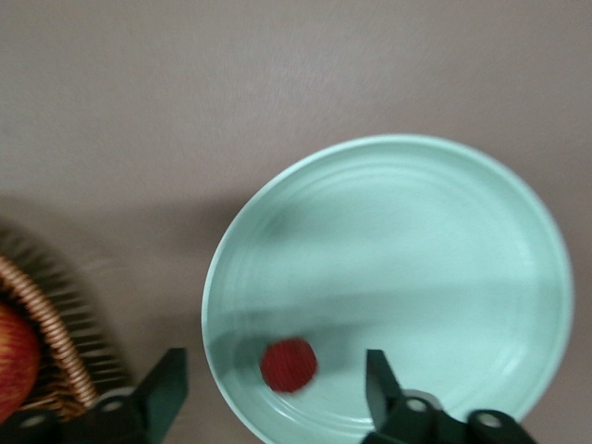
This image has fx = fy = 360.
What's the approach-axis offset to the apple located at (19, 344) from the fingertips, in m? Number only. 0.013
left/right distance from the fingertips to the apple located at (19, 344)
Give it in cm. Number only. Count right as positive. -12.9
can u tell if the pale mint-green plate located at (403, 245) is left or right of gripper right
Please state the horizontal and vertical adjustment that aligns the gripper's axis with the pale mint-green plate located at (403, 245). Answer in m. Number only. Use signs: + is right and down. [0.069, -0.048]
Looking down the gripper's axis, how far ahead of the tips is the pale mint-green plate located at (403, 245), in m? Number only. 0.042
